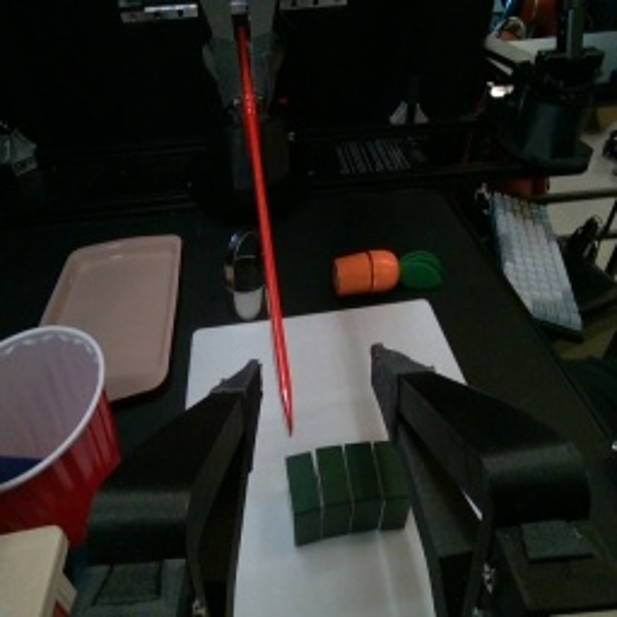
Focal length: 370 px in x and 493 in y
- depth to the spot at pixel [353, 507] (cm): 28.9
- d(the spot at pixel [422, 589], the spot at pixel [268, 357]) (cm): 23.5
- depth to the spot at pixel [268, 357] (cm): 43.3
- depth of the spot at pixel [300, 369] (cm): 42.1
- deeper object, the spot at pixel [396, 196] vs the spot at pixel [210, 365]: spot at pixel [396, 196]
- measured depth of the spot at pixel [148, 362] (cm): 42.8
- Distance (the spot at pixel [353, 507], the spot at pixel [210, 365]) (cm): 21.5
- dist the spot at pixel [300, 369] to the spot at pixel [396, 196] (cm): 34.9
